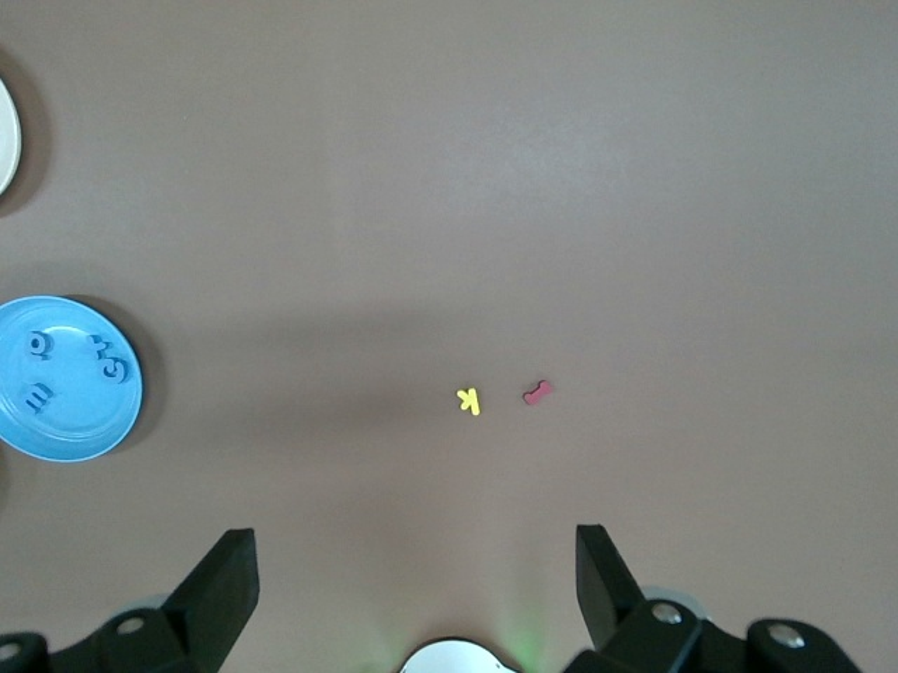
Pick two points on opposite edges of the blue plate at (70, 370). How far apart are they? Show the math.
Actual size ≈ 19.2 cm
Opposite edges: (71, 300), (71, 460)
Size in pixels = 460 − 300 = 160 px
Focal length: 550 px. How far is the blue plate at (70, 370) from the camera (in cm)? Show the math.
Depth = focal length × actual size / size in pixels = 550 × 19.2 / 160 = 66.0 cm
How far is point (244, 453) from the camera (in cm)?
66.3
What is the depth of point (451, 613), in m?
0.709
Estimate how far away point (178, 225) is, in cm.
60.7
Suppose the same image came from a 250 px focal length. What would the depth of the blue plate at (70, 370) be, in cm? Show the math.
Depth = focal length × actual size / size in pixels = 250 × 19.2 / 160 = 30.0 cm
